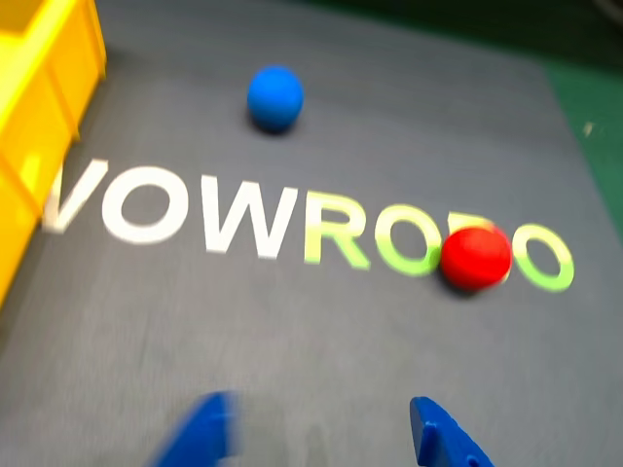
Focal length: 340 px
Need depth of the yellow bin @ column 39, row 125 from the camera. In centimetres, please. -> 13.6 cm.
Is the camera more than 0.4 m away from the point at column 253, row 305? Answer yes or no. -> No.
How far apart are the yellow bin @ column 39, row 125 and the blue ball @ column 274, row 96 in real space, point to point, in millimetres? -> I get 107 mm.
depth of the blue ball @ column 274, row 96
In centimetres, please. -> The blue ball @ column 274, row 96 sits about 18.3 cm away.
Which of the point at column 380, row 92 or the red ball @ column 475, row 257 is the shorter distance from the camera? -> The red ball @ column 475, row 257 is closer to the camera.
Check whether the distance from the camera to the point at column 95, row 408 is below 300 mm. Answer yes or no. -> Yes.
